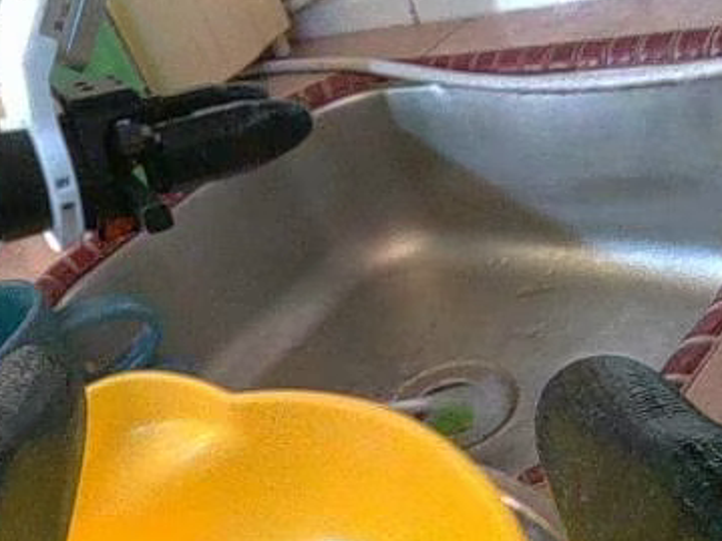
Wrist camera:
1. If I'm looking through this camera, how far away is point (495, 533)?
Around 156 mm.
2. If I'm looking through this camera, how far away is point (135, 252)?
Around 556 mm.
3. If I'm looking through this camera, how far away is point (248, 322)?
Around 622 mm.
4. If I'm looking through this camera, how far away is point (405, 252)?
Around 661 mm.
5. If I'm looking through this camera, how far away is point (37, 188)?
Around 296 mm.
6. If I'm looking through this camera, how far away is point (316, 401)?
Around 186 mm.
